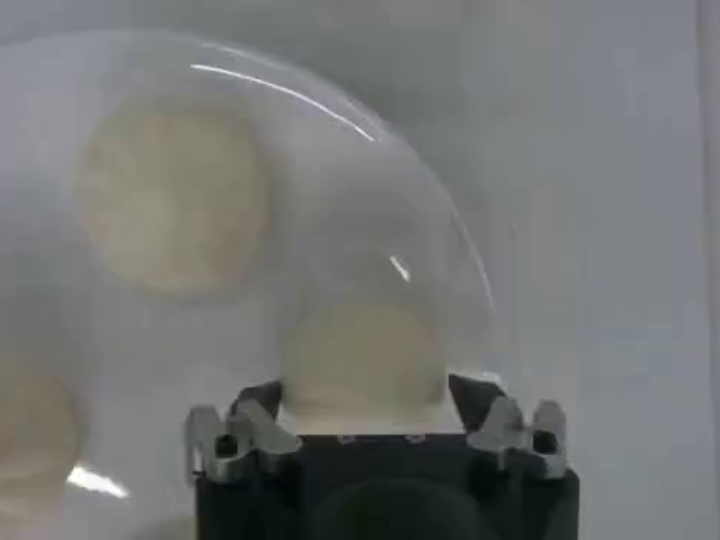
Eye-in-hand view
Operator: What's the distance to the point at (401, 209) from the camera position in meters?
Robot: 0.224 m
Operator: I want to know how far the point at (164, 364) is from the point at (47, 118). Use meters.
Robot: 0.112 m
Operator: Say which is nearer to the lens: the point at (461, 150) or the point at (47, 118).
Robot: the point at (47, 118)
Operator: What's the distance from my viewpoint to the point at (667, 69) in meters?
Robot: 0.298 m
